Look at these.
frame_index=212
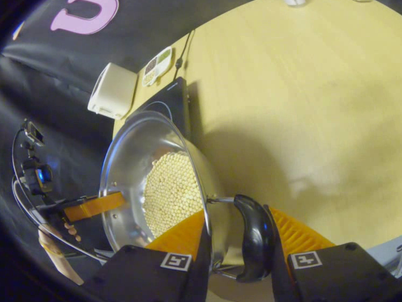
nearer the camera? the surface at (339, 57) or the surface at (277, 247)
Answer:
the surface at (277, 247)
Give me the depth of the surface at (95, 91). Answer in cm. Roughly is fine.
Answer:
54 centimeters
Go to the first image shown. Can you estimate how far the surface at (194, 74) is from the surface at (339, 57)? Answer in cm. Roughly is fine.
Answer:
35 centimeters
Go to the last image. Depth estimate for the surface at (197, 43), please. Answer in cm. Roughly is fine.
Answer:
46 centimeters
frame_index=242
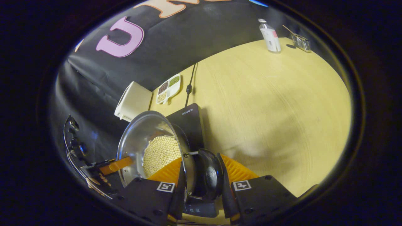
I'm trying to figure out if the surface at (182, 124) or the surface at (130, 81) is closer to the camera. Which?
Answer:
the surface at (182, 124)
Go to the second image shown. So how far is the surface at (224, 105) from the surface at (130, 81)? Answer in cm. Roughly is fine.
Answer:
61 centimeters
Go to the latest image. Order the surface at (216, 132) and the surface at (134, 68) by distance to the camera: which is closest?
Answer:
the surface at (216, 132)
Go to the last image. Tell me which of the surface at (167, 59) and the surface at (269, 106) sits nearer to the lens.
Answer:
the surface at (269, 106)
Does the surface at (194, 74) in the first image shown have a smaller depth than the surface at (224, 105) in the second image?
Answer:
no
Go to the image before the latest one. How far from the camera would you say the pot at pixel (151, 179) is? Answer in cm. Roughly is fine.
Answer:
28 centimeters
